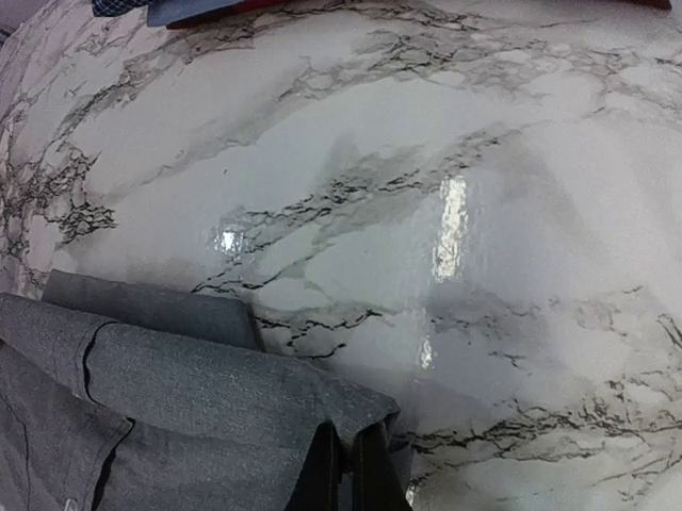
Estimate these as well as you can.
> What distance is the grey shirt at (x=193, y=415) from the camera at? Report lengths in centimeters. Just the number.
10.7
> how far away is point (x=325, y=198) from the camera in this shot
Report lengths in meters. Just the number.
0.139
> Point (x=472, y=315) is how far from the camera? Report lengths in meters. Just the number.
0.116
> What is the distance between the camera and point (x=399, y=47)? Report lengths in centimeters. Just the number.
13.8
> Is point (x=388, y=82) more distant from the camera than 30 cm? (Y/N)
N.
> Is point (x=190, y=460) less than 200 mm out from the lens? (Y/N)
Y.
